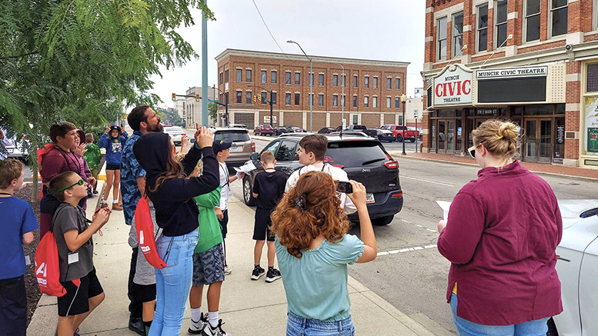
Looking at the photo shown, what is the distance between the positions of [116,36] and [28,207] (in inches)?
58.1

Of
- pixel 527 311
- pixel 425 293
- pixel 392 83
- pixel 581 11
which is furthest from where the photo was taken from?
pixel 392 83

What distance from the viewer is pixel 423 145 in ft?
100

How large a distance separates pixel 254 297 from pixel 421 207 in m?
6.74

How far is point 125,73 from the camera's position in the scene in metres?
3.65

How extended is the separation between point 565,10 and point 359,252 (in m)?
23.4

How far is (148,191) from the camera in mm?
3262

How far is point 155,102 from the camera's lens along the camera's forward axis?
702cm

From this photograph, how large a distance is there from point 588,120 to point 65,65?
72.6 feet

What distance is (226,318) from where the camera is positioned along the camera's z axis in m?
4.38

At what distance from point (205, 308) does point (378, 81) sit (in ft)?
250

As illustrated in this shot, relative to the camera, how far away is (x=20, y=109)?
12.0 ft

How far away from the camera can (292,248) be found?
236 centimetres

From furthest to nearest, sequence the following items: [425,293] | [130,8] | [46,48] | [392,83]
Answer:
[392,83] > [425,293] > [46,48] > [130,8]

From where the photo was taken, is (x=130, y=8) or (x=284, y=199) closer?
(x=284, y=199)

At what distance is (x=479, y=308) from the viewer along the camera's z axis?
2.40m

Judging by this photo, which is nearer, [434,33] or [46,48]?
[46,48]

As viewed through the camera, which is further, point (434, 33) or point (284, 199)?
point (434, 33)

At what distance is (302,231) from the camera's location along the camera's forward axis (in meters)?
2.32

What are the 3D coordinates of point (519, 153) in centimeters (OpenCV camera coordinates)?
(136, -9, 277)

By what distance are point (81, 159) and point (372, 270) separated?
4.39 metres

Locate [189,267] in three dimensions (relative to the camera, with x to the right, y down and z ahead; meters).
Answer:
(-0.80, 0.73, 3.28)

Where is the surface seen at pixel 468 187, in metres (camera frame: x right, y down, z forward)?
(0.91, 0.10, 2.40)
